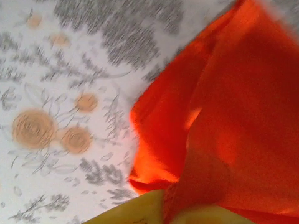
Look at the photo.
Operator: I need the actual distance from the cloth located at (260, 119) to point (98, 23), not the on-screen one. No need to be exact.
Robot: Around 8 inches.
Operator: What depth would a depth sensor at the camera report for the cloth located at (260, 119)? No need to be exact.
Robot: Around 10 inches.
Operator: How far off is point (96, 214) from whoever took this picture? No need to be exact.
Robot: Around 10 inches.
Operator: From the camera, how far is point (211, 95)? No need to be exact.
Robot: Around 10 inches.
